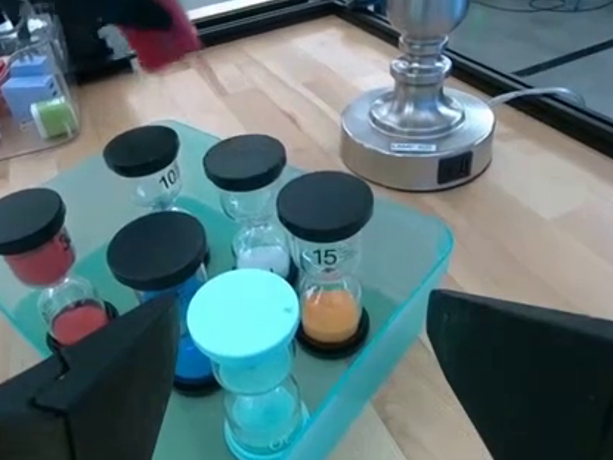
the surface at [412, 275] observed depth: 0.293 m
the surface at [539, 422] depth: 0.074 m
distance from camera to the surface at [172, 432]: 0.251 m
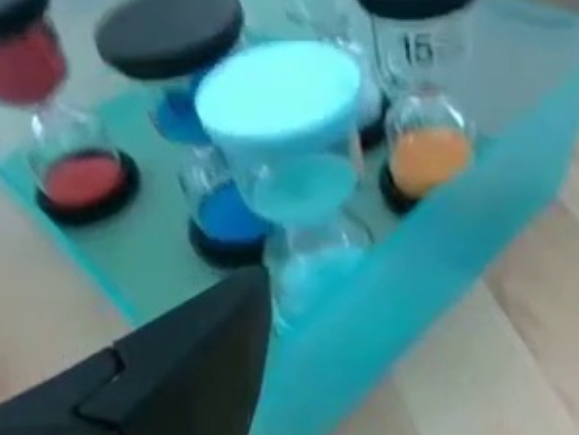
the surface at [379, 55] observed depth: 0.222 m
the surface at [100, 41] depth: 0.202 m
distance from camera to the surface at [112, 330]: 0.252 m
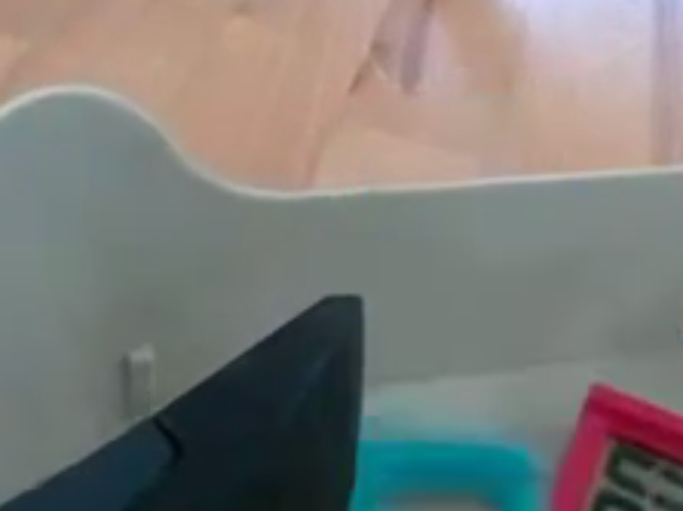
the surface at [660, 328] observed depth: 0.232 m
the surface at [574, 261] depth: 0.208 m
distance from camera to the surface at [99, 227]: 0.172 m
